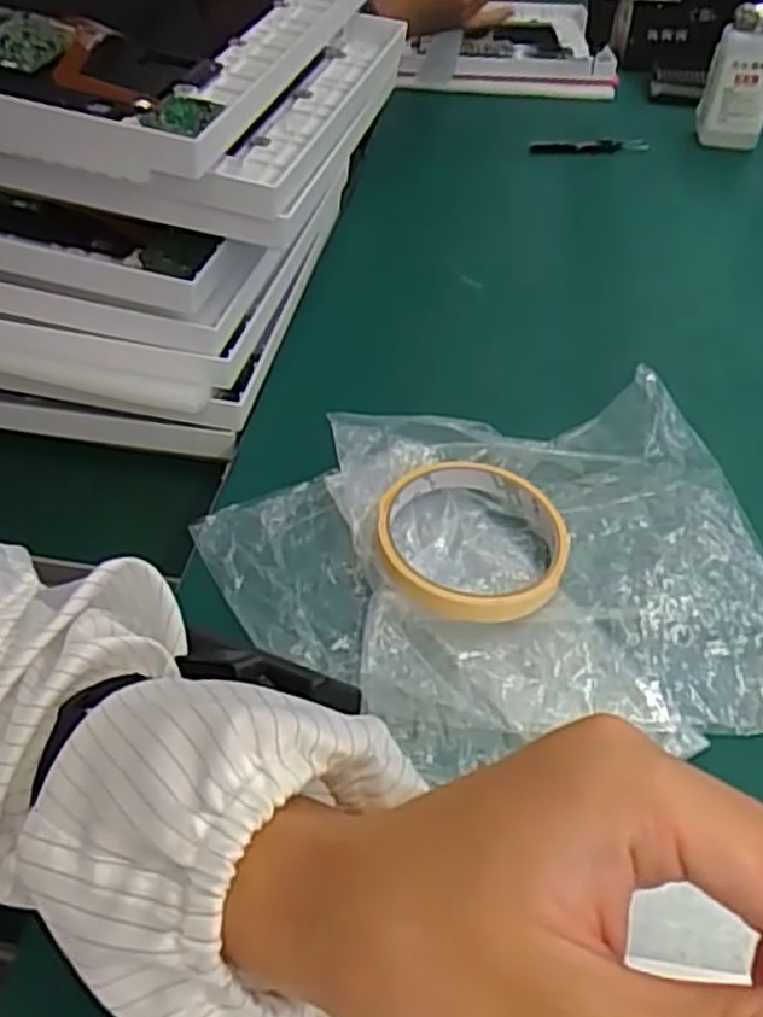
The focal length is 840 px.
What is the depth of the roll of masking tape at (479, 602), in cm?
38.7
